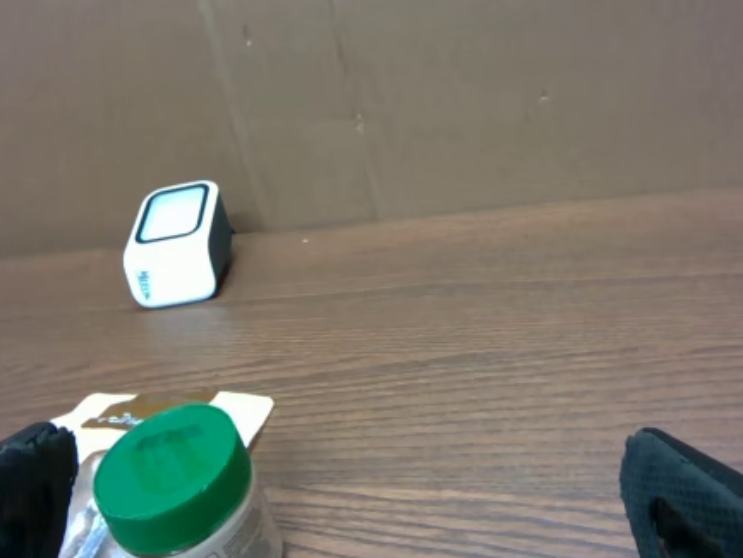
- Tell me whether the green lid at pixel (x=175, y=473) sits left of the fingers.
- yep
- Which way in the onboard image, up or down, gets the tool pointing at the green lid at pixel (x=175, y=473)?
- down
- How far forward until the jaws are level with the green lid at pixel (x=175, y=473)? Answer in centimetres.
- roughly 9.1 centimeters
